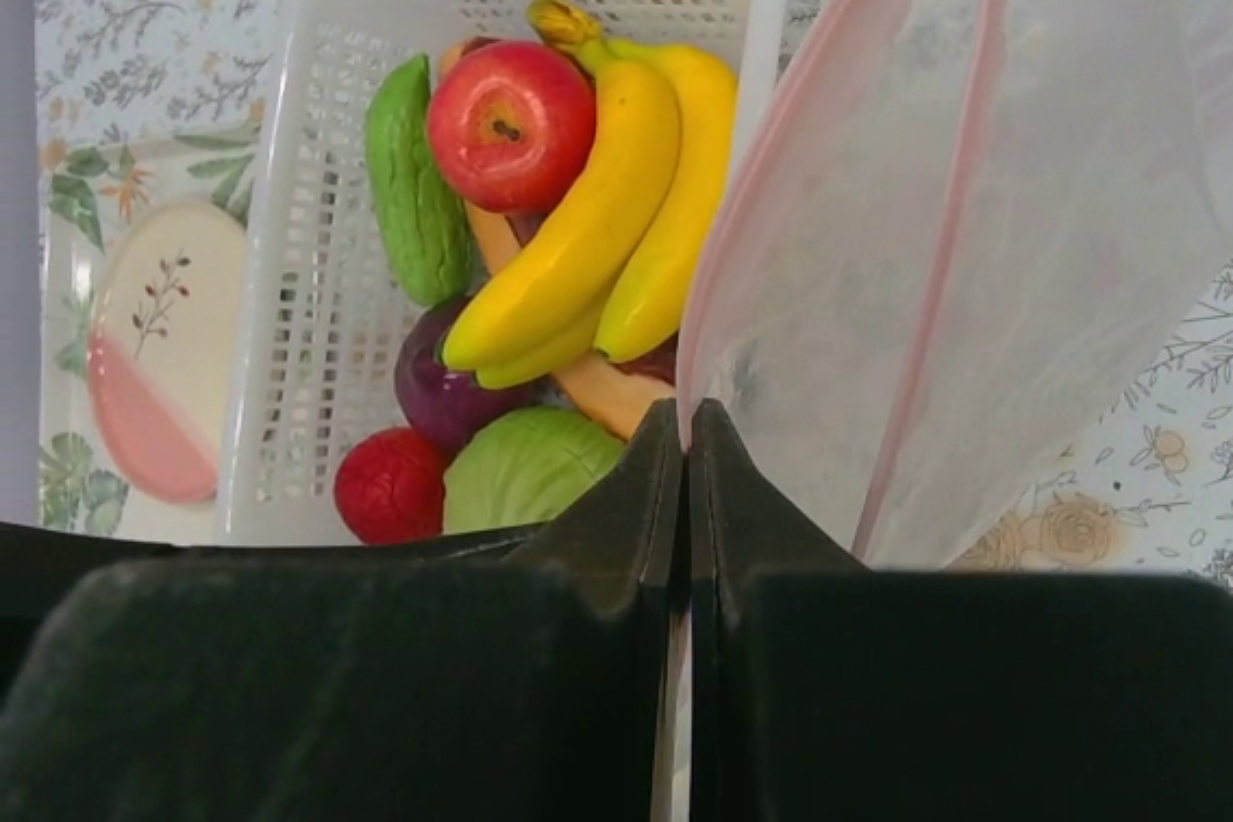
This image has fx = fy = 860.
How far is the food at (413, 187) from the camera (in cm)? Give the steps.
True span ≈ 11.5 cm
Edges: (387, 79), (441, 301)
Span in pixels = √((441 - 387)² + (301 - 79)²) = 228 px
Depth = focal length × true span / span in pixels = 860 × 11.5 / 228 = 43.4 cm
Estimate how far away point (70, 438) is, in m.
0.659
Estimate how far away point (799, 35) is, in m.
0.409
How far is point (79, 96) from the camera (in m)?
0.677
